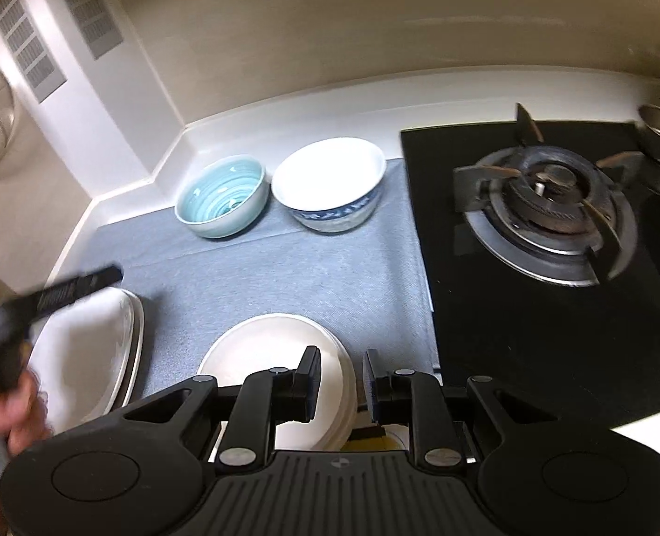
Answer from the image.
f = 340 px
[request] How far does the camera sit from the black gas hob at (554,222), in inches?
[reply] Estimated at 10.8 inches.
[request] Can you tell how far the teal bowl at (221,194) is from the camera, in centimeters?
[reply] Around 44.0 centimeters.
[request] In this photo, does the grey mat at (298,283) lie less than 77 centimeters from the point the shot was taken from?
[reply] Yes
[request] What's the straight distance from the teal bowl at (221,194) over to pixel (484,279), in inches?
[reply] ~13.2 inches
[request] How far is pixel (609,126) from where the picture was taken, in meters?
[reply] It's roughly 0.370 meters from the lens.
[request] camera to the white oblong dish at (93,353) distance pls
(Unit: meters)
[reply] Approximately 0.340 meters.
